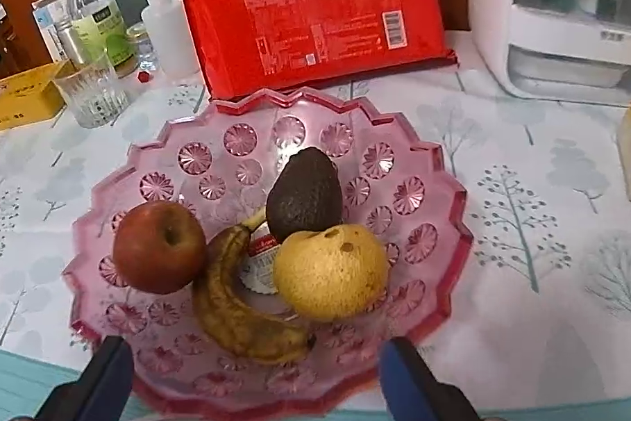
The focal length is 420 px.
(1) Wedging a spacer between the red apple and the yellow pear, should it be placed just left or right of the yellow pear in the image?
Solution: Left.
(2) If the wrist turned the camera toward the red apple, would it be turning right or left?
Solution: Left.
